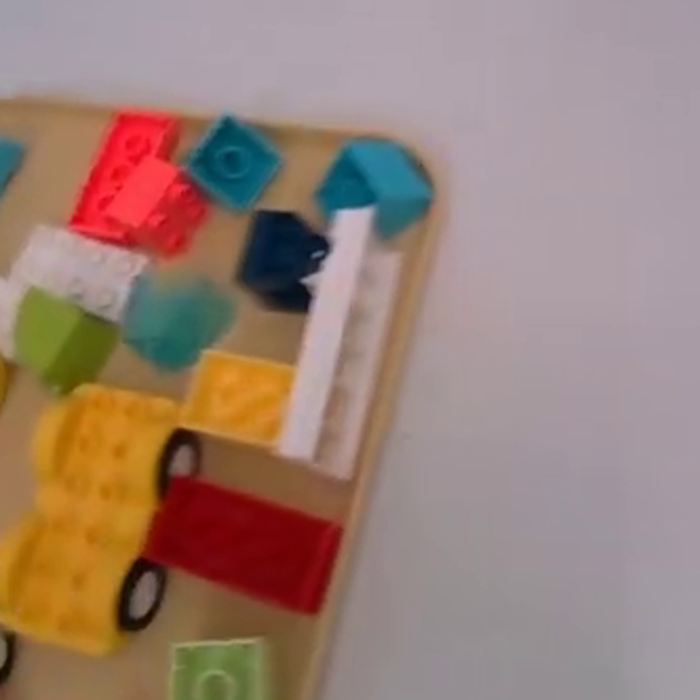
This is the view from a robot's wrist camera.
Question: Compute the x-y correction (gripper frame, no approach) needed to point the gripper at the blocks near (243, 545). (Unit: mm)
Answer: Left: 46 millimetres / down: 131 millimetres.

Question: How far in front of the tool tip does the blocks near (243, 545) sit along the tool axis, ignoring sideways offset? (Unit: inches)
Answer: 6.1 inches.

